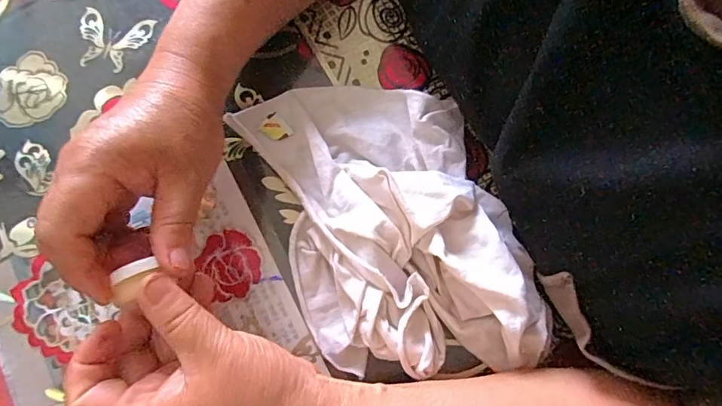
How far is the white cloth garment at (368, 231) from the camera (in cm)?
27.6
